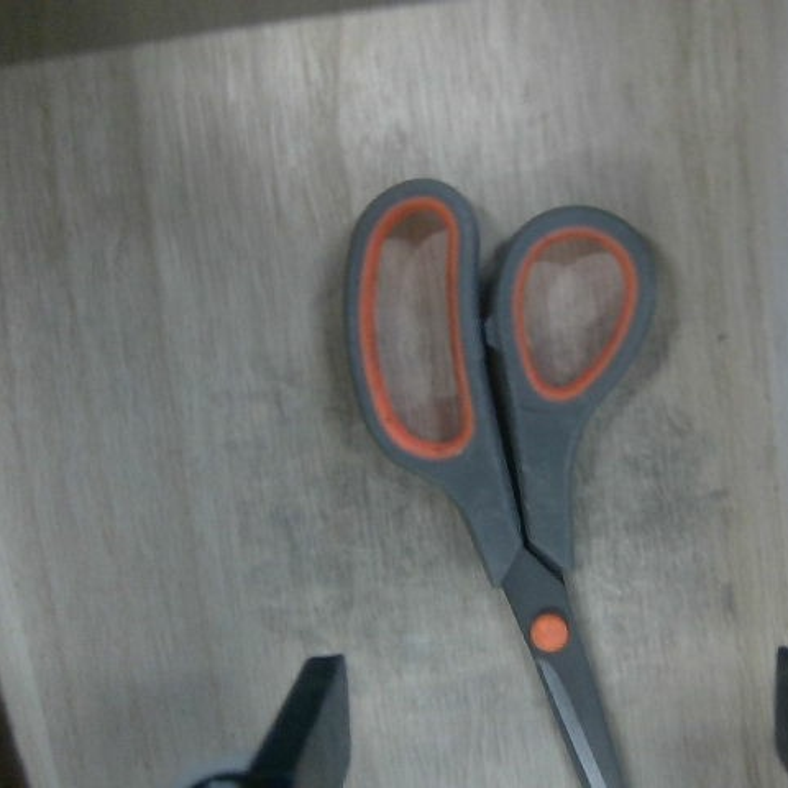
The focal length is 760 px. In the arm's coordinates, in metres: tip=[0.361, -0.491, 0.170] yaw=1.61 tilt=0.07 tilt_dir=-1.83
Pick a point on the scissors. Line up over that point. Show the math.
Scissors: pixel (503, 460)
Spot straight below the gripper: (558, 601)
Offset right in the image ~ -0.013 m
Offset up in the image ~ 0.039 m
Image right, in the arm's axes = (cos(yaw), sin(yaw)) = (cos(1.61), sin(1.61)) = (-0.039, 0.999)
Image up, in the arm's axes = (-sin(yaw), cos(yaw)) = (-0.999, -0.039)
Move = offset right * image right + offset up * image up = -0.013 * (-0.039, 0.999) + 0.039 * (-0.999, -0.039) = (-0.038, -0.015) m
New position = tip + move = (0.361, -0.491) + (-0.038, -0.015) = (0.323, -0.506) m
Distance to move = sqrt((-0.038)**2 + (-0.015)**2) = 0.041 m
Already lined up (within 0.02 m)? 0.041 >= 0.02, so no
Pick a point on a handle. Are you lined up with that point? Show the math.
Handle: pixel (462, 460)
Spot straight below the gripper: (558, 601)
Offset right in the image ~ -0.023 m
Offset up in the image ~ 0.040 m
Image right, in the arm's axes = (cos(yaw), sin(yaw)) = (cos(1.61), sin(1.61)) = (-0.039, 0.999)
Image up, in the arm's axes = (-sin(yaw), cos(yaw)) = (-0.999, -0.039)
Move = offset right * image right + offset up * image up = -0.023 * (-0.039, 0.999) + 0.040 * (-0.999, -0.039) = (-0.039, -0.025) m
New position = tip + move = (0.361, -0.491) + (-0.039, -0.025) = (0.322, -0.516) m
Distance to move = sqrt((-0.039)**2 + (-0.025)**2) = 0.046 m
Lined up (within 0.02 m)? 0.046 >= 0.02, so no
